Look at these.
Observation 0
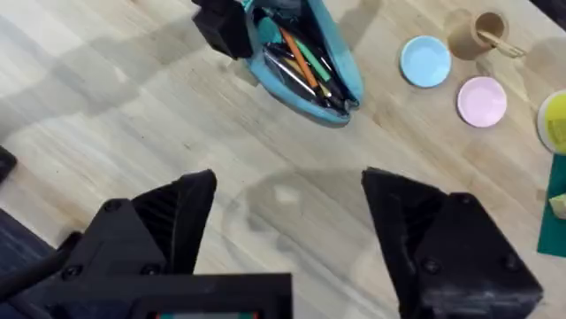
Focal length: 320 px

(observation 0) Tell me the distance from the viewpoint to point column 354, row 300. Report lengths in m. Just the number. 0.504
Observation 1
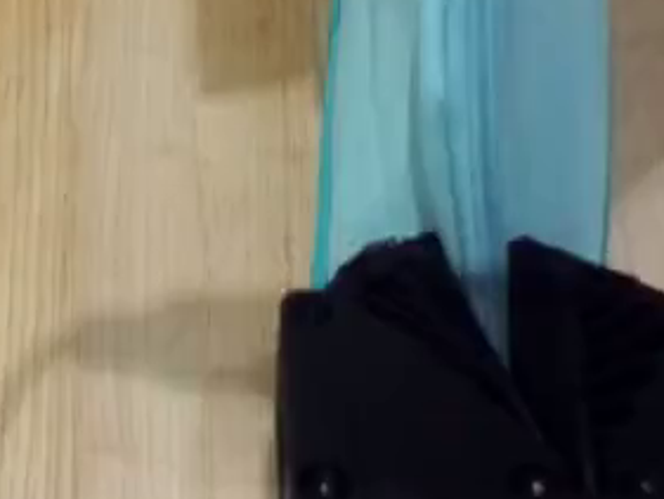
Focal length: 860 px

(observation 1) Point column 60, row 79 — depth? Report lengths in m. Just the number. 0.303
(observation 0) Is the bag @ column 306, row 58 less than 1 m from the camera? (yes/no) Yes
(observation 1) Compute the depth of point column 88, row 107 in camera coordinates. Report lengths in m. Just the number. 0.300
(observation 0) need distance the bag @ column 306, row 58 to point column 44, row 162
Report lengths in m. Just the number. 0.417
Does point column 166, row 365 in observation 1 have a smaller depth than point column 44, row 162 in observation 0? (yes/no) Yes
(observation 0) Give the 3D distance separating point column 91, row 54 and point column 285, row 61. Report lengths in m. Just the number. 0.292
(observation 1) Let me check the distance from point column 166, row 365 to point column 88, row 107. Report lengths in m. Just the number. 0.096
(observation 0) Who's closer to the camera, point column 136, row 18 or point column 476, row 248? point column 476, row 248
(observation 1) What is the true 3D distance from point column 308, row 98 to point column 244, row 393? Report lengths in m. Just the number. 0.101
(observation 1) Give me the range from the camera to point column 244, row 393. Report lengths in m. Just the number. 0.276
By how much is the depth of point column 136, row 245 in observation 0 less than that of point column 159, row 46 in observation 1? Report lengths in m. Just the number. 0.179
